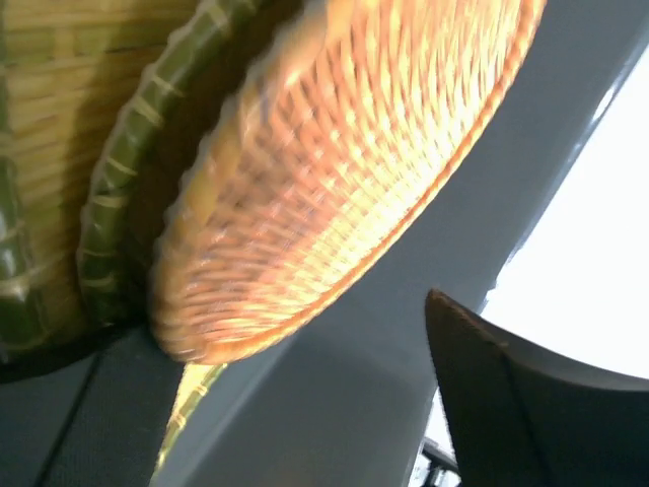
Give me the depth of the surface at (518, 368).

Maybe 76 millimetres.

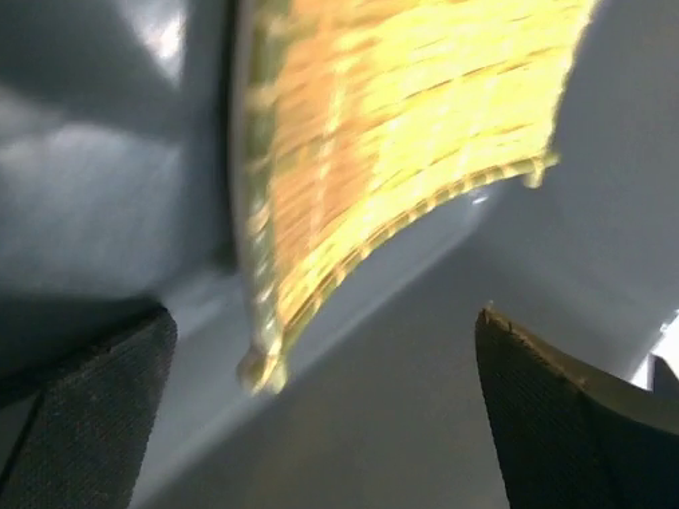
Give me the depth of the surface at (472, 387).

Maybe 287 millimetres.

